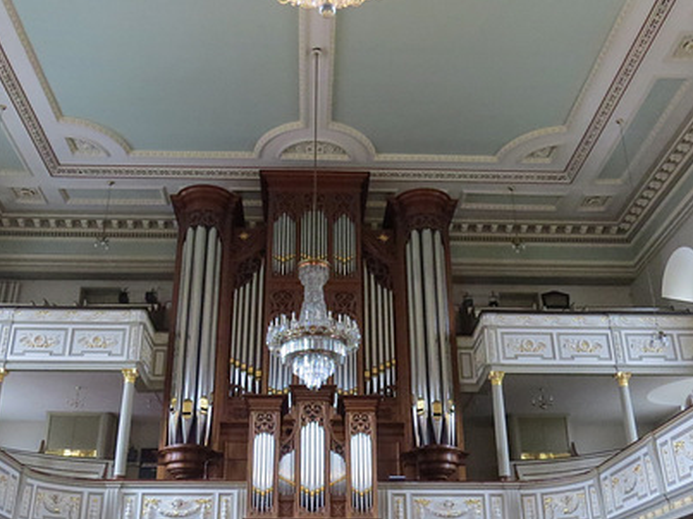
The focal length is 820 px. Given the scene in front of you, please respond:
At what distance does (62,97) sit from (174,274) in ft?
13.2

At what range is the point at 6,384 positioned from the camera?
15940mm

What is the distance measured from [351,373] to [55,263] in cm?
734

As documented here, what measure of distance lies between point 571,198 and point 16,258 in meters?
12.0

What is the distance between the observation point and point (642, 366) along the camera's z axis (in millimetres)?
14771

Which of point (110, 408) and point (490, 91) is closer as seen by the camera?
point (490, 91)

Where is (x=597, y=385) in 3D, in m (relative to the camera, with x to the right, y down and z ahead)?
(4.87, 2.46, 15.99)

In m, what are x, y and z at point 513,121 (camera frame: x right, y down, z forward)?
(3.06, -2.54, 15.25)

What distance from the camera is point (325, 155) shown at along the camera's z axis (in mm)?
16405

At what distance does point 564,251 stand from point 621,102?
4766 mm

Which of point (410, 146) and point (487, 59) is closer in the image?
point (487, 59)

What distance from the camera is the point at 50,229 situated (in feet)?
59.2

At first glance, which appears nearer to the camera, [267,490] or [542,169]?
[267,490]

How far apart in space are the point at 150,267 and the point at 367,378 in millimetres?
5792

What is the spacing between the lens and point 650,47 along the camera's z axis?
13.1 metres

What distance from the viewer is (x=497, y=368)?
48.0 ft

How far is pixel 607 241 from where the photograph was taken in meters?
18.6

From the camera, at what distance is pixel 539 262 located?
18368 millimetres

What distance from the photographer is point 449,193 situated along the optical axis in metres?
17.5

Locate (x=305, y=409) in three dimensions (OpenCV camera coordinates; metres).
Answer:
(-0.68, 2.46, 13.42)

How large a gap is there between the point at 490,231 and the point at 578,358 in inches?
174
